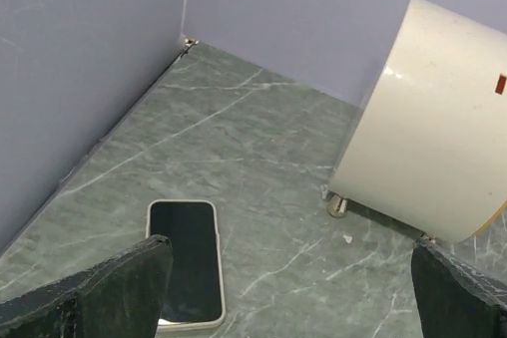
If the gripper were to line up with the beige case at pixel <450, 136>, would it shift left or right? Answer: My answer: right.
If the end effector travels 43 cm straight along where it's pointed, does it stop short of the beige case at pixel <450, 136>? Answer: No
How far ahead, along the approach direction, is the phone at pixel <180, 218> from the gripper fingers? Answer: Still 19.8 cm.
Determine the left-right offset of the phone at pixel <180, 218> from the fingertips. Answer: That's 13.7 cm left.
